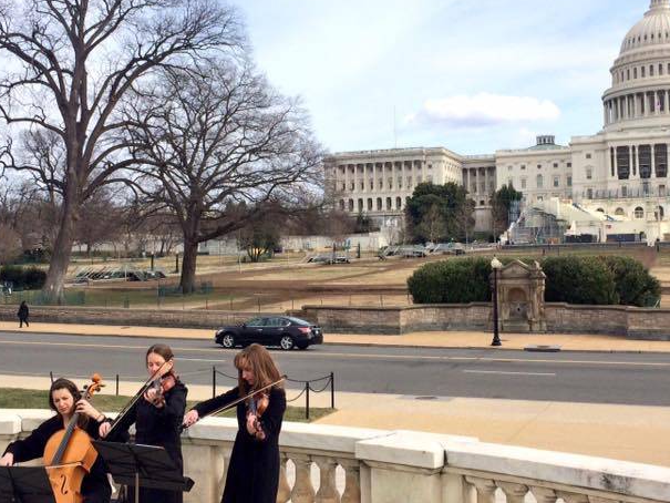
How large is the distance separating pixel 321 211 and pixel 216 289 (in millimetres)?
10871

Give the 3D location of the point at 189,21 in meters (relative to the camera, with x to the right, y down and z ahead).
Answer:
(-7.40, -11.71, 42.08)

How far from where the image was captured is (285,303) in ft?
145

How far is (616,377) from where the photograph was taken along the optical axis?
21825mm

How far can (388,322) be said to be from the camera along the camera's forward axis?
112ft

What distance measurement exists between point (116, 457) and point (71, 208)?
3970 centimetres

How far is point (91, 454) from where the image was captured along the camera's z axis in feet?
18.9

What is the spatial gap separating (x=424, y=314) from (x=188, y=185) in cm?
1692

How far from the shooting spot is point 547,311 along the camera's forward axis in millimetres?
33676

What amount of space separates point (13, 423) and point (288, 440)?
2295 millimetres

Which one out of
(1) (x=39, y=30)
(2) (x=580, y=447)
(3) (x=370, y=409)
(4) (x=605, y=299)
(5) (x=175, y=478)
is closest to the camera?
(5) (x=175, y=478)

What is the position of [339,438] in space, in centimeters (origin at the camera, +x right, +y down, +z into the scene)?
(3, 137, 607)

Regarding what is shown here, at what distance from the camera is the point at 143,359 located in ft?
85.4

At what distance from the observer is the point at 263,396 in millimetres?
5306

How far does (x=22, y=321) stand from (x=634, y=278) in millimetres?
28287

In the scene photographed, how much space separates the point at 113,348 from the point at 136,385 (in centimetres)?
1019

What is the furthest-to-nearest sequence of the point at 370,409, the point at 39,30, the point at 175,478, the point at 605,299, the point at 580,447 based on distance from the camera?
the point at 39,30, the point at 605,299, the point at 370,409, the point at 580,447, the point at 175,478

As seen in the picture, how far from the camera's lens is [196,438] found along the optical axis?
6428 mm

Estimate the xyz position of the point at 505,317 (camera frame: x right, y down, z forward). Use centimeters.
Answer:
(694, 269, 3406)

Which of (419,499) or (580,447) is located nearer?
(419,499)

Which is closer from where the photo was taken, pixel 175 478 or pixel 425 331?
pixel 175 478

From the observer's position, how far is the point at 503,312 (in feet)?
112

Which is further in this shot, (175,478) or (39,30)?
(39,30)
